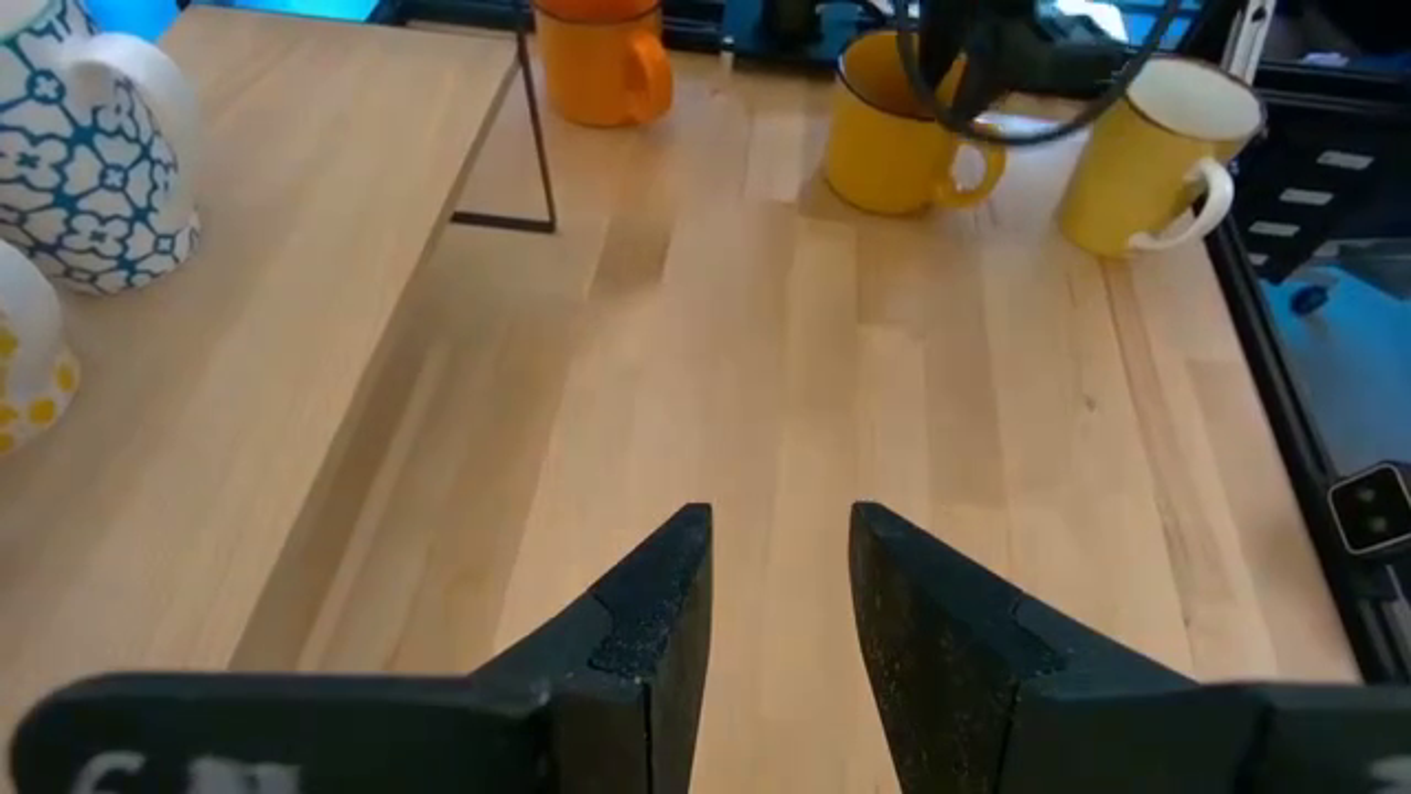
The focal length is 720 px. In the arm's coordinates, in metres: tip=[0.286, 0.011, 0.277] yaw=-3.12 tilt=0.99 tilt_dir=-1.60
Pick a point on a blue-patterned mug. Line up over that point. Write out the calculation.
Blue-patterned mug: at (100, 221)
Spot straight below the gripper: below the image
Offset right in the image ≈ -0.236 m
Offset up in the image ≈ 0.164 m
Image right, in the arm's axes = (cos(yaw), sin(yaw)) = (cos(-3.12), sin(-3.12)) = (-1.000, -0.022)
Image up, in the arm's axes = (-sin(yaw), cos(yaw)) = (0.022, -1.000)
Move = offset right × image right + offset up × image up = -0.236 × (-1.000, -0.022) + 0.164 × (0.022, -1.000) = (0.240, -0.159) m
Goal = tip + move = (0.286, 0.011) + (0.240, -0.159) = (0.526, -0.148) m
Length of the move = √(0.240² + (-0.159)²) = 0.288 m
Lined up already (within 0.02 m)? 0.288 ≥ 0.02, so no
